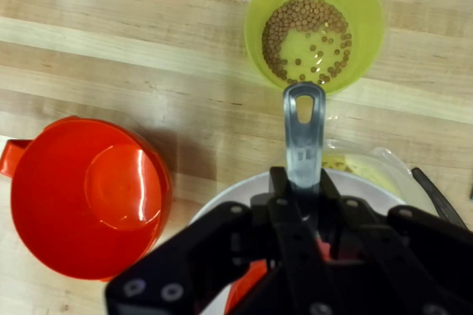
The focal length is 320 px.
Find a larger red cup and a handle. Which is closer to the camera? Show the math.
Larger red cup: pixel (87, 172), depth ~ 34.6 cm
Handle: pixel (15, 147), depth ~ 28.4 cm
Compare the depths: 28.4 < 34.6
Answer: handle
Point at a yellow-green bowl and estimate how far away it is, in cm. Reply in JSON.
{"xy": [366, 22], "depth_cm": 28.9}
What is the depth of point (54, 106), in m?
0.358
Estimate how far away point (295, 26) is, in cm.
31.4
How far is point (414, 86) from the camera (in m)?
0.308
